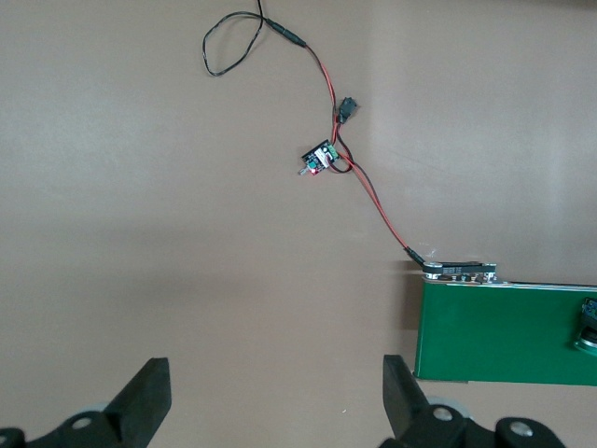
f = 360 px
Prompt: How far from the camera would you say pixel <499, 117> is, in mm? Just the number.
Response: 565

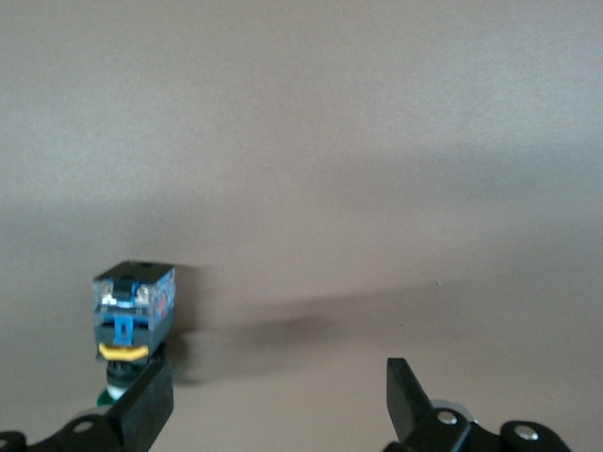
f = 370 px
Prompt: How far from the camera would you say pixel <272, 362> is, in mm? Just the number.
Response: 221

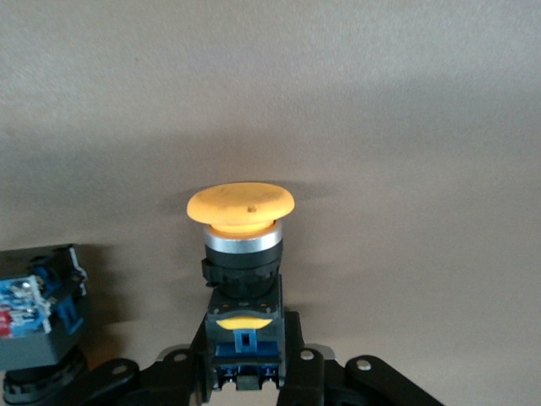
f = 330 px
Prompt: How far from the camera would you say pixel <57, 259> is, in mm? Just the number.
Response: 132

